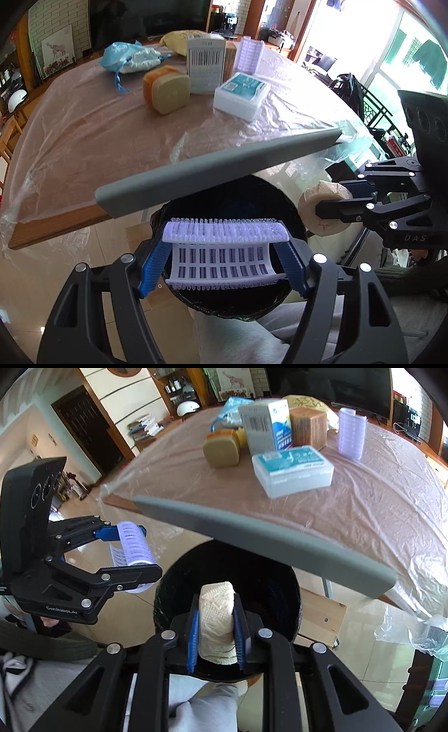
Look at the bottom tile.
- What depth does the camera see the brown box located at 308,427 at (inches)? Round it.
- 7 inches
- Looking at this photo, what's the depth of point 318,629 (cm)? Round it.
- 40 centimeters
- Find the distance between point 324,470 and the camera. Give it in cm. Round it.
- 15 centimeters
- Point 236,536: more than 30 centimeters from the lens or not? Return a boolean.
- false
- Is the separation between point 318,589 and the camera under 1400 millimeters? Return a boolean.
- true
